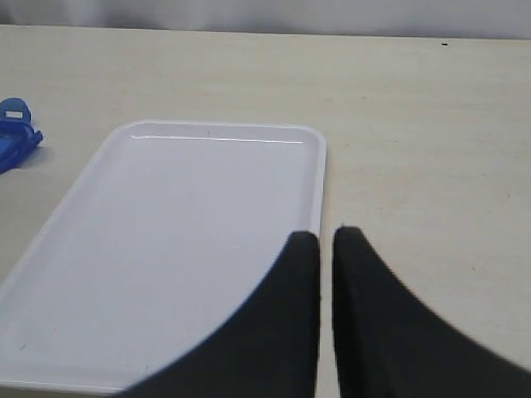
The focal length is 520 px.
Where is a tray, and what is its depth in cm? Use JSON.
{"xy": [181, 211], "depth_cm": 41.9}
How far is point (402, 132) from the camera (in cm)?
51.4
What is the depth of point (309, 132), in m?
0.496
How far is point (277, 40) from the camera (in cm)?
70.7
